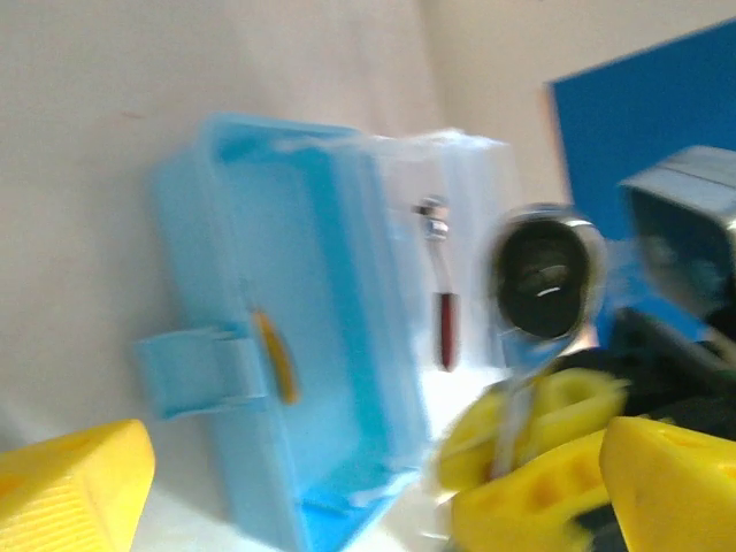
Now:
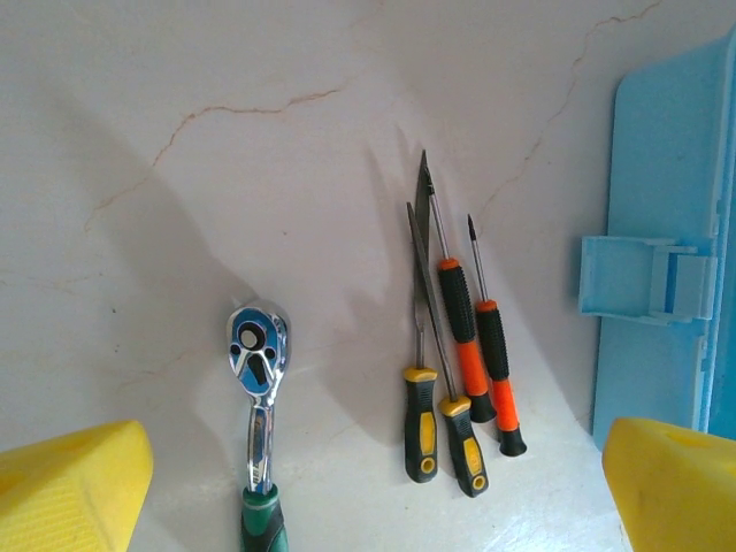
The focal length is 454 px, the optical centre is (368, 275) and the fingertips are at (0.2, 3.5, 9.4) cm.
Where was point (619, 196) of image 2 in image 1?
[179, 284]
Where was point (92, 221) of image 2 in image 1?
out of view
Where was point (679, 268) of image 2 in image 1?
[221, 354]
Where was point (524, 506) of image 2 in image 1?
out of view
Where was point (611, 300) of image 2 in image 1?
[184, 397]
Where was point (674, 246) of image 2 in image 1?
[214, 333]
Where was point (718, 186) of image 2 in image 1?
[231, 270]
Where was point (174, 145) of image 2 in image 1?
out of view
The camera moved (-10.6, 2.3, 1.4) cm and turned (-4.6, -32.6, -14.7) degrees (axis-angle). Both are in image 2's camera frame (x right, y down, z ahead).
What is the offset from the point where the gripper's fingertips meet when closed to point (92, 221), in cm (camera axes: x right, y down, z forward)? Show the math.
Same point in image 1: out of view, so can't triangulate
Depth ≈ 18.0 cm
Right of the camera ≈ -11.1 cm
Down from the camera ≈ -2.2 cm
Offset = (right, down, depth) − fingertips = (-11.1, -2.2, 18.0) − (0.2, 3.5, 9.4) = (-11.3, -5.7, 8.6) cm
Would the fingertips close on that exact spot? no
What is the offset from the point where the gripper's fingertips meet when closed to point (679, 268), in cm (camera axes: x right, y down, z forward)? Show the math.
Same point in image 1: (221, 354)
Lens distortion: small
Without the rotation = (221, 354) rotated by (4.6, 32.6, 14.7) degrees = (474, 309)
Shift in x = 474 − 679 = -205 px
Pixels from centre = 474 − 368 = 106 px
Depth = (focal length × move right − pixels from centre × move ahead) ÷ shift = (454 × (-10.6) − 106 × 1.4) ÷ (-205) = (-4812.4 − 148.4) ÷ (-205) = -4960.8 ÷ (-205) = 24.2 cm
Right of the camera ≈ 16.8 cm
Down from the camera ≈ -0.4 cm
Offset = (right, down, depth) − fingertips = (16.8, -0.4, 24.2) − (0.2, 3.5, 9.4) = (16.6, -3.9, 14.8) cm
Would the fingertips close on that exact spot? no
